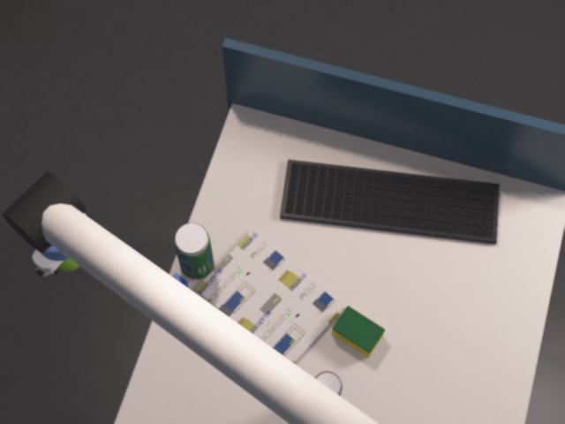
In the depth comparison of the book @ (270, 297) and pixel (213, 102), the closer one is the book @ (270, 297).
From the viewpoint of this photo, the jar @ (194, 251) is 1.78 m away.
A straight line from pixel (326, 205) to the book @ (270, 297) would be 0.22 m long.
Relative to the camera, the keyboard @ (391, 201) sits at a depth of 1.96 m.
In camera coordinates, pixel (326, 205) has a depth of 1.95 m.
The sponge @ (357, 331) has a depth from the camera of 1.82 m.
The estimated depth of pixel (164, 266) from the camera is 2.89 m.
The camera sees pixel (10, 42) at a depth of 3.20 m.
